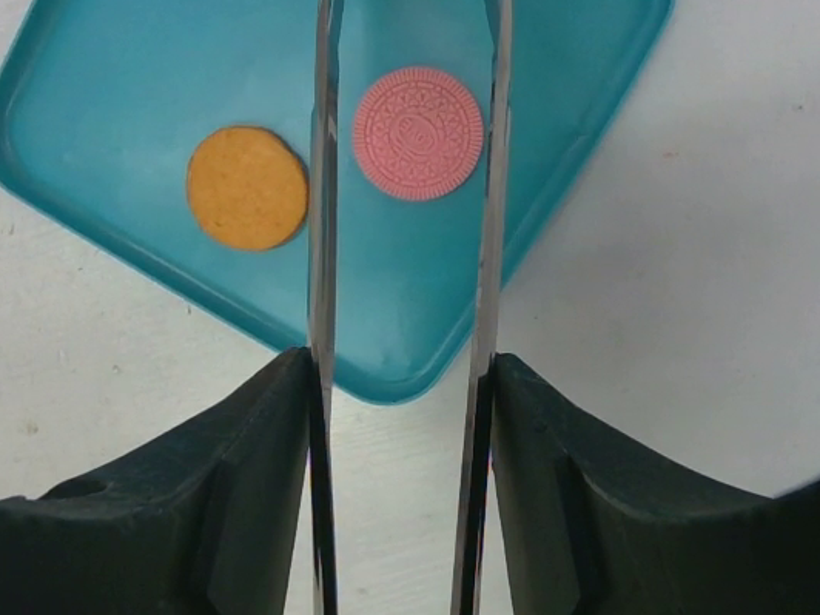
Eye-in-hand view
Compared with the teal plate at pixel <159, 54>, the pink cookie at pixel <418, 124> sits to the right in the photo.
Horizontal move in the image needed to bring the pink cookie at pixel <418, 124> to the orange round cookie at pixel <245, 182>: left.
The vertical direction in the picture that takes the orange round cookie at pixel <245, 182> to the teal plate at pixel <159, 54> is up.
